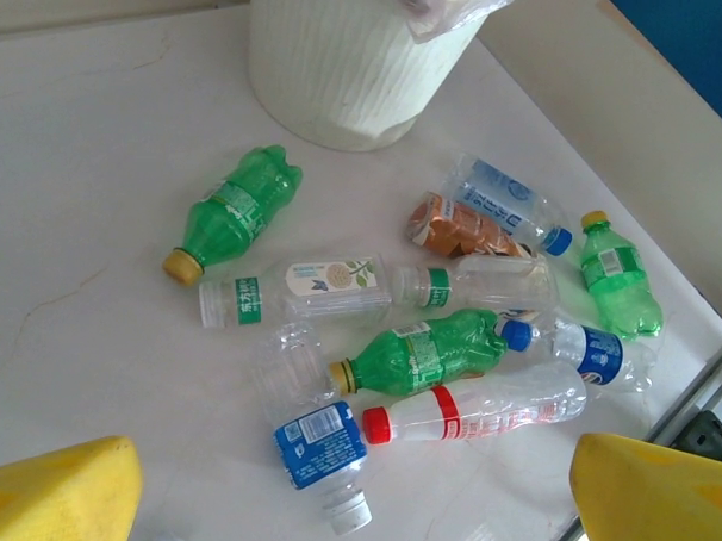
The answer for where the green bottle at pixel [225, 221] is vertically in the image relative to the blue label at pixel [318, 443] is up.
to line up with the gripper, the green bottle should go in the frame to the right.
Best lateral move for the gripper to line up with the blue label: left.
